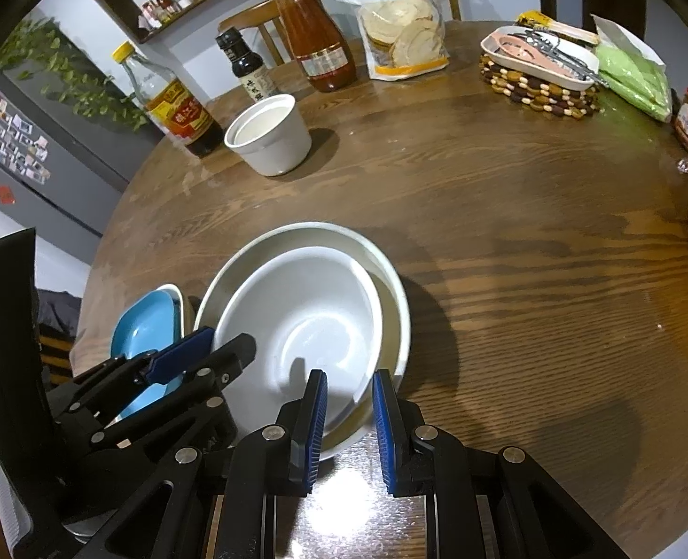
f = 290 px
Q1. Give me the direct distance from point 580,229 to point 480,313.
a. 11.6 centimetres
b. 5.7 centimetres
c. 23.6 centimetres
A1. a

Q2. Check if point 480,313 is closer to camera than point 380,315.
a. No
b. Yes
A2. a

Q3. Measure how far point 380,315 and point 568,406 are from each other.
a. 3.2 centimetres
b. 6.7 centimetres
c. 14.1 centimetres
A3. c

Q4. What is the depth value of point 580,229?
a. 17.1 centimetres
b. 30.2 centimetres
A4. a

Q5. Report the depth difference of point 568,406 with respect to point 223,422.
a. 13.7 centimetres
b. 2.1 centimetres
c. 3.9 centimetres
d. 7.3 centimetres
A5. c

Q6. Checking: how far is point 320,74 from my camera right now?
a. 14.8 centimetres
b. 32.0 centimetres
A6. b

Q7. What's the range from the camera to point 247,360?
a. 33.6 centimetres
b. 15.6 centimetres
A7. b

